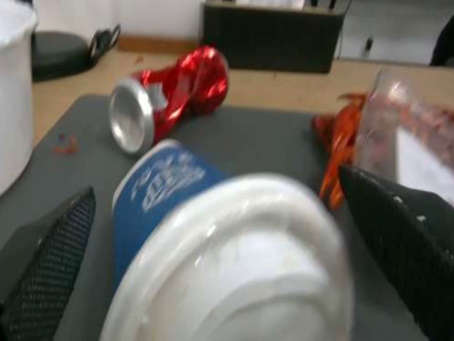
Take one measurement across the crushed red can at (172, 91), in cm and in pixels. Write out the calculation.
Real size ≈ 14.6 cm
Endpoints: (111, 128), (225, 61)
Size in the image = √((225 − 111)² + (128 − 61)²) = 132 px
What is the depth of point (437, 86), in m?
0.52
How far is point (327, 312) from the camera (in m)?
0.09
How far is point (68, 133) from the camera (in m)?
0.31
